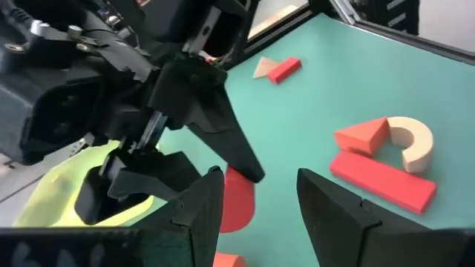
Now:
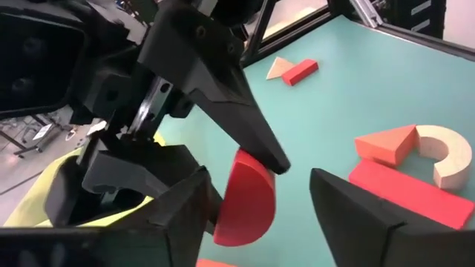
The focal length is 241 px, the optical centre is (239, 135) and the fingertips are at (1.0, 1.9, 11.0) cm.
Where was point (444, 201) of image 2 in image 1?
[411, 184]
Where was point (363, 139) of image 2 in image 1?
[342, 132]
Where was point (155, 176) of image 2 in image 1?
[164, 183]
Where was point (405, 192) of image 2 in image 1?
[378, 178]
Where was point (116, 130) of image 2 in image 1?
[128, 147]
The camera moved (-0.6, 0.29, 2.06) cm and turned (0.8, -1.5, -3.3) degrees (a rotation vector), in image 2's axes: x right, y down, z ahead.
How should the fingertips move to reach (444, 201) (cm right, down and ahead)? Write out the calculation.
Same point in image 1: (411, 184)
Lens distortion: small
Corrected for the turn = (411, 184) rotated by (-0.8, 1.5, 3.3) degrees = (418, 199)
Parallax in x = 418 - 444 = -26 px
Pixels from centre = 418 - 239 = 179 px
Depth = (focal length * move right - pixels from centre * move ahead) / parallax = (241 * (-0.6) - 179 * 2.06) / (-26) = (-144.6 - 368.74) / (-26) = -513.34 / (-26) = 19.7 cm
Right of the camera: about 16.9 cm
Down from the camera: about 5.5 cm
Offset = (right, down, depth) - fingertips = (16.9, 5.5, 19.7) - (1.0, 1.9, 11.0) = (15.9, 3.6, 8.7) cm
If I closed now, would that point be between the fingertips? no
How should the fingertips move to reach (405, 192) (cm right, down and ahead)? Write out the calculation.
Same point in image 1: (378, 178)
Lens distortion: small
Corrected for the turn = (378, 178) rotated by (-0.8, 1.5, 3.3) degrees = (384, 190)
Parallax in x = 384 - 405 = -21 px
Pixels from centre = 384 - 239 = 145 px
Depth = (focal length * move right - pixels from centre * move ahead) / parallax = (241 * (-0.6) - 145 * 2.06) / (-21) = (-144.6 - 298.7) / (-21) = -443.3 / (-21) = 21.1 cm
Right of the camera: about 14.7 cm
Down from the camera: about 5.0 cm
Offset = (right, down, depth) - fingertips = (14.7, 5.0, 21.1) - (1.0, 1.9, 11.0) = (13.7, 3.1, 10.1) cm
If I closed now, would that point be between the fingertips? no
